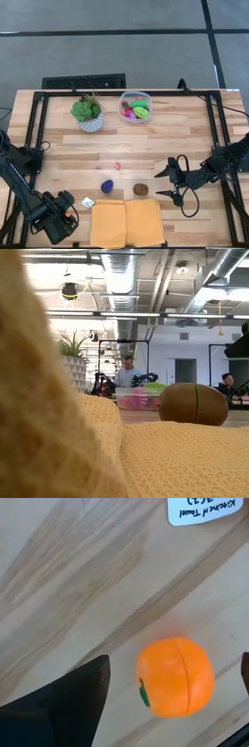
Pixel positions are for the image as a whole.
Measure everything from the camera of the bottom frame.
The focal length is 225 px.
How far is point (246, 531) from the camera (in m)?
0.157
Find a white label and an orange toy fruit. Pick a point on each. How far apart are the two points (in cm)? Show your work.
White label: pixel (205, 509), depth: about 14.9 cm
Orange toy fruit: pixel (174, 677), depth: about 13.2 cm
Gap in the image plane: about 11.0 cm
Depth gap = 14.9 - 13.2 = 1.7 cm
Distance = sqrt(gap in the image plane^2 + depth gap^2) = sqrt(11.0^2 + 1.7^2) = 11.1 cm
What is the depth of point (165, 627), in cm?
17.2
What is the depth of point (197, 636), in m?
0.176
